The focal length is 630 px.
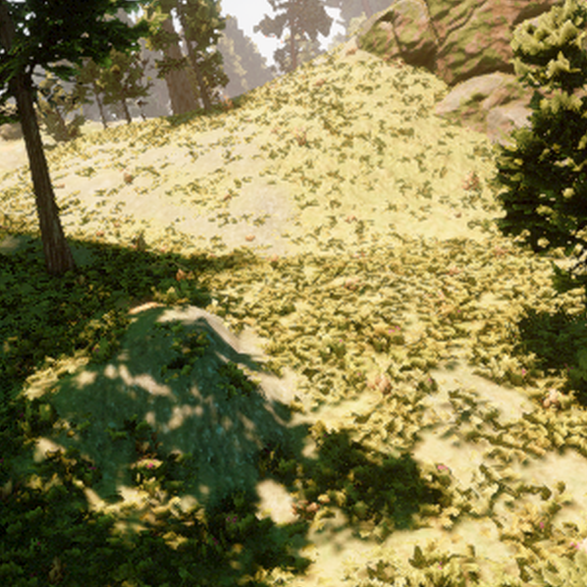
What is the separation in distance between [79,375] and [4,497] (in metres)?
2.79

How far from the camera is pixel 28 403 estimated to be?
10.3 meters

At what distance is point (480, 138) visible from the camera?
2463 centimetres

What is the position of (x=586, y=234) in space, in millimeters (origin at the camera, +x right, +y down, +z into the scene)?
(7597, -1657, 18785)

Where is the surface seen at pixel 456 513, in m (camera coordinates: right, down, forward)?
(2.19, 3.10, 9.81)

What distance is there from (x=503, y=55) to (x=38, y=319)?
1980 centimetres

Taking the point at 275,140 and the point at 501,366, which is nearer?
the point at 501,366

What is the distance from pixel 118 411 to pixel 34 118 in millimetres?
9670

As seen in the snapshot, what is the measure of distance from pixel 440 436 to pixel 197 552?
14.6 ft

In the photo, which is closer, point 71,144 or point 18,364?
point 18,364

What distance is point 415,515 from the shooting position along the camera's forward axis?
986 centimetres

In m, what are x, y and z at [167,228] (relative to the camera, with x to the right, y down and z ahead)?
(-4.85, -2.47, 23.38)

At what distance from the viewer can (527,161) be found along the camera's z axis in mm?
11409

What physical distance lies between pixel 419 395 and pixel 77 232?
52.4 ft

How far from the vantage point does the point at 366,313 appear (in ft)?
47.3

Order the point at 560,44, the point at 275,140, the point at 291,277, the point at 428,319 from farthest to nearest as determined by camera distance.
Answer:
the point at 275,140 → the point at 291,277 → the point at 428,319 → the point at 560,44

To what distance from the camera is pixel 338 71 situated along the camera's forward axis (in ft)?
92.3

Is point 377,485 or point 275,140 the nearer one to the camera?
point 377,485

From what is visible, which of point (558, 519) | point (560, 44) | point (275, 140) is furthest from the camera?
point (275, 140)

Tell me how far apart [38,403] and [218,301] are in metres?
5.61

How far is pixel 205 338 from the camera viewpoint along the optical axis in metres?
12.3

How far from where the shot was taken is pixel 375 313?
46.9 ft

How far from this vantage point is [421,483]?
10.2 m
